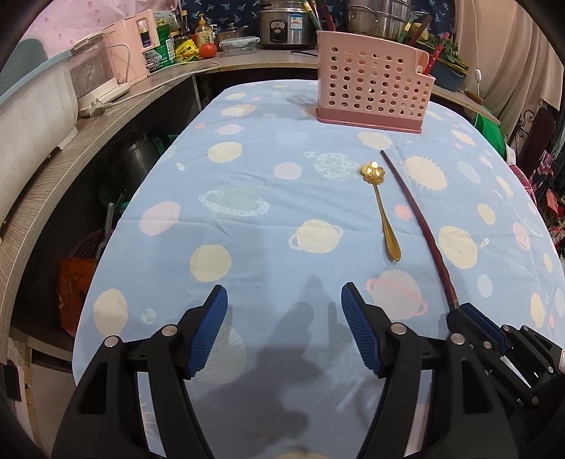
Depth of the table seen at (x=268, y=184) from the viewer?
The table seen at (x=268, y=184) lies at roughly 8.5 in from the camera.

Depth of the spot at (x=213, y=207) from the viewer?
The spot at (x=213, y=207) lies at roughly 7.9 in from the camera.

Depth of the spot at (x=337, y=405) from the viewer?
The spot at (x=337, y=405) lies at roughly 3.9 in from the camera.

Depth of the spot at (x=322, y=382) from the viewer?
The spot at (x=322, y=382) lies at roughly 4.4 in from the camera.

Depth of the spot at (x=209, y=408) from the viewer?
The spot at (x=209, y=408) lies at roughly 3.9 in from the camera.

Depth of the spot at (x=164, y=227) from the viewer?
The spot at (x=164, y=227) lies at roughly 7.4 in from the camera.

